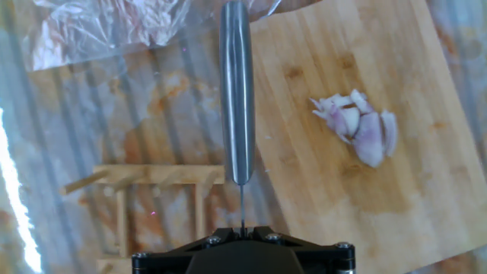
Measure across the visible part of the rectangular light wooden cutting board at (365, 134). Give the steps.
Actual size: about 23.3 cm
Opposite edges: (267, 168), (459, 103)
Apparent size = sqrt((459 - 267)^2 + (168 - 103)^2) = 203 px
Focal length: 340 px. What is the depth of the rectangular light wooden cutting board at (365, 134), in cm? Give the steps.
Depth = focal length * actual size / apparent size = 340 * 23.3 / 203 = 39.0 cm
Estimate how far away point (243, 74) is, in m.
0.157
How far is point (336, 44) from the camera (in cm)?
39.5
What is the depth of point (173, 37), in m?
0.405
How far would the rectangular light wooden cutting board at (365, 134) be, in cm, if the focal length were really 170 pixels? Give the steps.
Depth = focal length * actual size / apparent size = 170 * 23.3 / 203 = 19.5 cm
